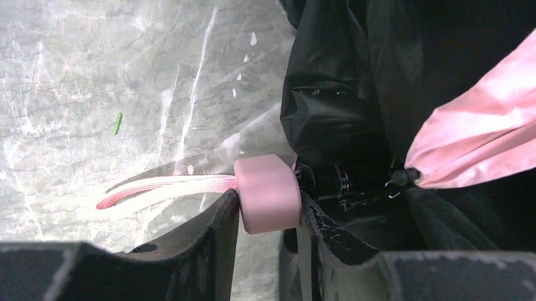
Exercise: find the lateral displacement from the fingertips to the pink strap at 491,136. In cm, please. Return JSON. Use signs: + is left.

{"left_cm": -9.5}

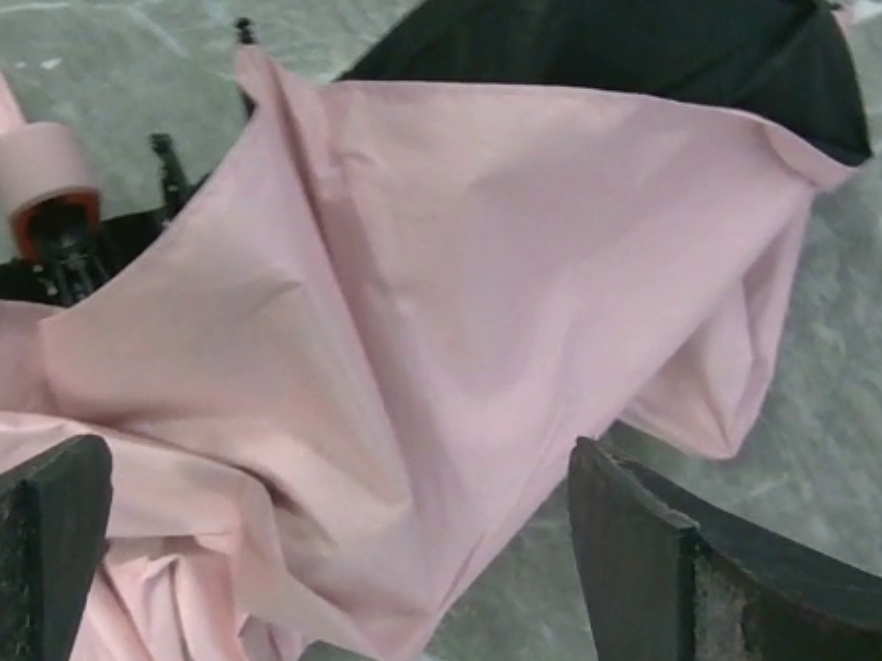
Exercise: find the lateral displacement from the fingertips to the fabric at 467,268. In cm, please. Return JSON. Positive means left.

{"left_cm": -2.6}

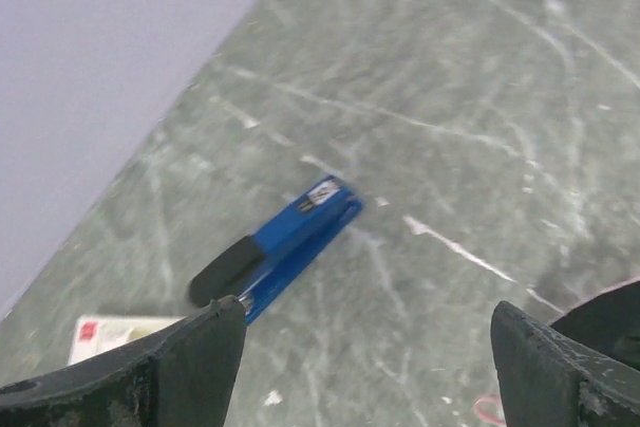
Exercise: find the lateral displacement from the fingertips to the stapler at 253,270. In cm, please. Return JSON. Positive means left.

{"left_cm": 9.2}

